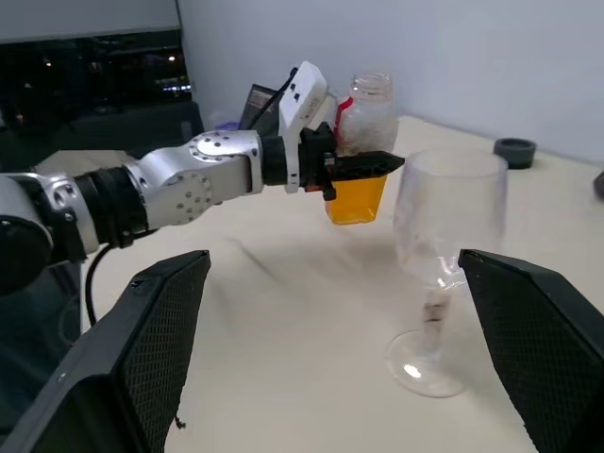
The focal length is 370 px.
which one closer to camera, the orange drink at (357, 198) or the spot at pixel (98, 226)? the spot at pixel (98, 226)
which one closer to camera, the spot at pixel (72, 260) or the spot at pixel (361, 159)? the spot at pixel (72, 260)
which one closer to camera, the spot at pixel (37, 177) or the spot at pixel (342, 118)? the spot at pixel (37, 177)
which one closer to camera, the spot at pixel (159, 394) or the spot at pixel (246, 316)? the spot at pixel (159, 394)
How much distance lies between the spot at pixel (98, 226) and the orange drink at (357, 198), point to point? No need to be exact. 0.24 m
